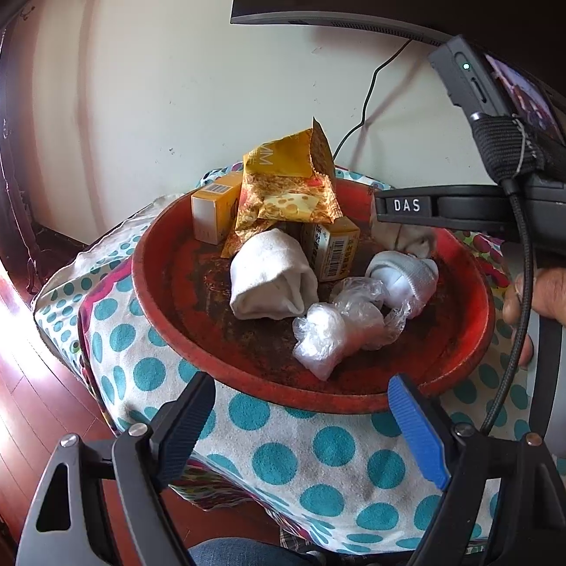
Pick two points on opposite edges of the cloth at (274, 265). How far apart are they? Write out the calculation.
True size ≈ 6.7 cm
Edges: (274, 229), (274, 319)
Size in the image = 319 − 229 = 90 px
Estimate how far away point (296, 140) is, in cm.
19.6
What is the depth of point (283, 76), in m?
0.397
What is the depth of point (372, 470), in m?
0.126
